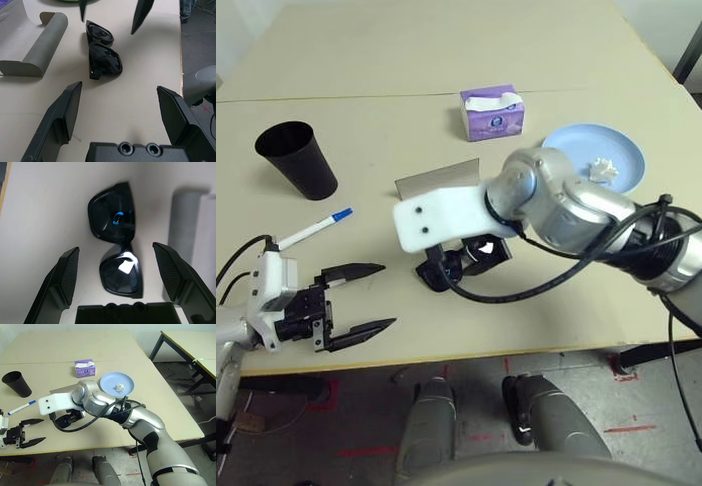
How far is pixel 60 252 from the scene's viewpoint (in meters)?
0.16

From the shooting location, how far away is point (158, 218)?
0.18m

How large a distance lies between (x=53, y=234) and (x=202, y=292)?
0.15 metres

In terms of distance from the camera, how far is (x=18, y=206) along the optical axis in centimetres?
14.3

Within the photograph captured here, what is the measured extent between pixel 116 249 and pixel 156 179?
0.10 meters

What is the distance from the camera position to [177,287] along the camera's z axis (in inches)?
3.24

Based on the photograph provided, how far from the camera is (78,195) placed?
0.499ft

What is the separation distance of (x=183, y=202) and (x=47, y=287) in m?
0.19

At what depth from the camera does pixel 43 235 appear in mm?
154

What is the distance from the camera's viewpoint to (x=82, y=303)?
18.3cm

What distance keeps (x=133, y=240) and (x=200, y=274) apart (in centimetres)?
12.9

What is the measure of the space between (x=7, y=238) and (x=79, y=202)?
0.09m

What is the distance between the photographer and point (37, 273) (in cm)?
16.2

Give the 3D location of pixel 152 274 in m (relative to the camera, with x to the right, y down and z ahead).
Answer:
(0.068, 0.047, 0.194)

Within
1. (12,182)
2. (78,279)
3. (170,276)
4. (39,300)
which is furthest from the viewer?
(78,279)

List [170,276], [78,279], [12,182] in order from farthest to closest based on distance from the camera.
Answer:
[78,279] → [12,182] → [170,276]

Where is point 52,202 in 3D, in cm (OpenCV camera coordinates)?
(-6.1, -4.5, 14.8)

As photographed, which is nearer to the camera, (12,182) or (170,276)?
(170,276)

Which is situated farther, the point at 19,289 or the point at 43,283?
the point at 19,289

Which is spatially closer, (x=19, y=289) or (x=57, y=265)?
(x=57, y=265)

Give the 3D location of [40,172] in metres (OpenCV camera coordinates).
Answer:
(-0.070, -0.075, 0.140)

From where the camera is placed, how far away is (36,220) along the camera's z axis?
0.15 metres
